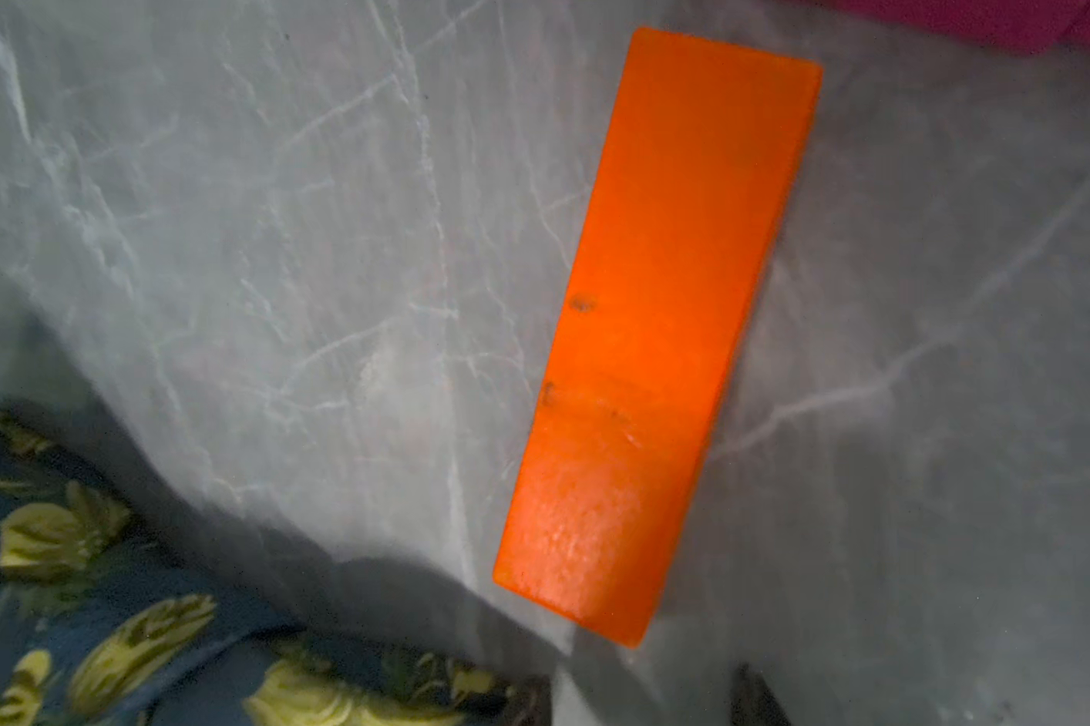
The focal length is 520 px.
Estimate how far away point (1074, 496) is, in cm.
7.9
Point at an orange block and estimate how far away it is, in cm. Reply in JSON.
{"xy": [713, 107], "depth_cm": 7.5}
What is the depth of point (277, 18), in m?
0.109
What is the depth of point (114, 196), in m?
0.126
